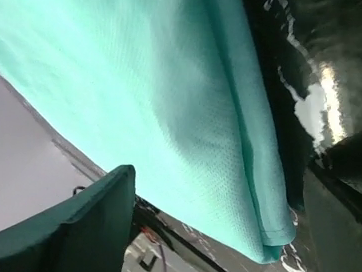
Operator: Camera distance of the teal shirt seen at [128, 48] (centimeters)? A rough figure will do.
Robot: 14 centimeters
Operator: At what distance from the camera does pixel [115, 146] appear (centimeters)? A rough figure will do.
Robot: 23 centimeters
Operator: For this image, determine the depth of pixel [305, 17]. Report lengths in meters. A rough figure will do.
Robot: 0.09 meters
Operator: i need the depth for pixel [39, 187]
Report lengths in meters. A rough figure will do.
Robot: 0.96 meters
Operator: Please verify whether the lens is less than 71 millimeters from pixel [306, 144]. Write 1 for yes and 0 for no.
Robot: 0
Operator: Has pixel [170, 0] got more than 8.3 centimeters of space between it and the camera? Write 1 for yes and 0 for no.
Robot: 1
